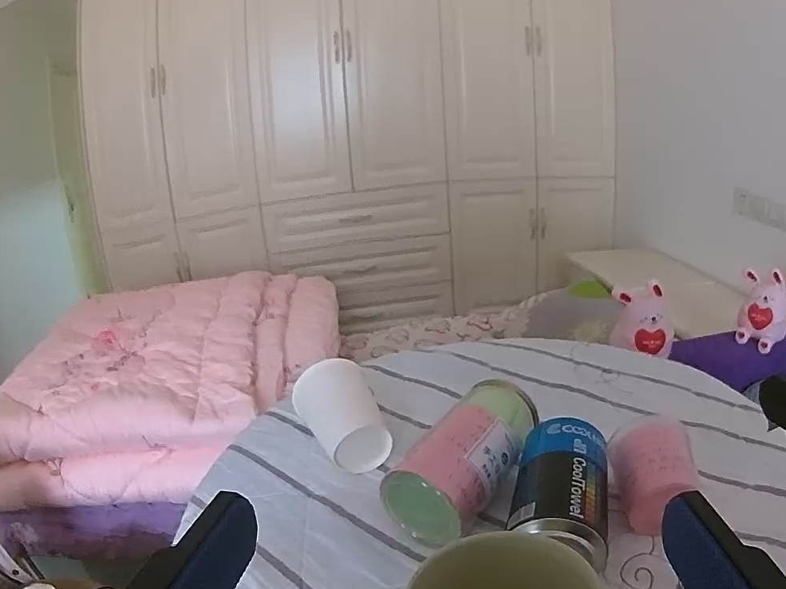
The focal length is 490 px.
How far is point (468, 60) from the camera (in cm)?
176.8
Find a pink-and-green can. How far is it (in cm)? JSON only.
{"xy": [459, 458], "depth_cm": 31.8}
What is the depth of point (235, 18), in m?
1.487
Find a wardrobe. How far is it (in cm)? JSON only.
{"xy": [349, 66], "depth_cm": 169.2}
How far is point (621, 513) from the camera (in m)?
0.335
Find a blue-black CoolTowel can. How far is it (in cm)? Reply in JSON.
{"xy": [558, 488], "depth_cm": 28.4}
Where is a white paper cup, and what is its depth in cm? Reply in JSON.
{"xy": [343, 417], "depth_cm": 38.3}
